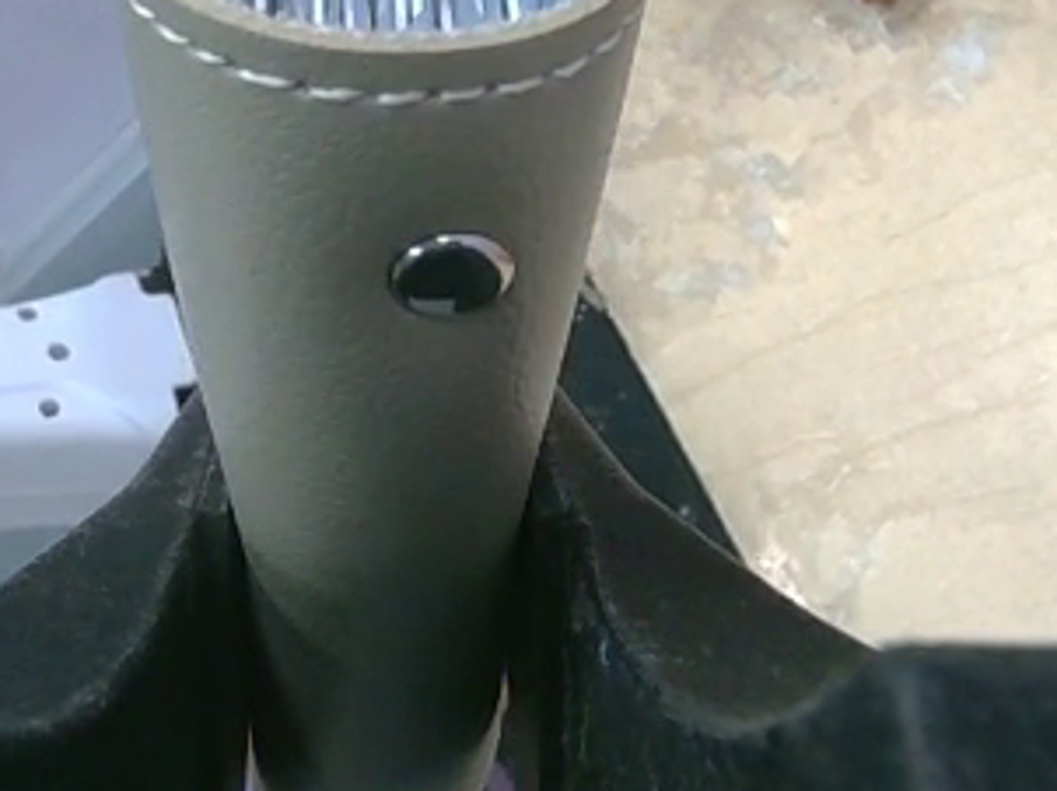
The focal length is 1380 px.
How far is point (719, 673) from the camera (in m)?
0.070
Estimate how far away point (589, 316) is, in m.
0.513
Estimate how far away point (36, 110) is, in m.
0.702
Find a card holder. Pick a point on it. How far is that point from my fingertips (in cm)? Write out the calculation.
Where the fingertips would meet: pixel (386, 399), depth ~ 15.0 cm
Card holder: pixel (379, 190), depth ~ 7.2 cm
Forward = object depth - fingertip depth = 7.2 - 15.0 = -7.8 cm
Right of the fingertips ~ 0.0 cm
Down from the fingertips ~ -1.9 cm
Distance = sqrt(forward**2 + right**2 + down**2) = sqrt((-7.8)**2 + 0.0**2 + (-1.9)**2) = 8.0 cm
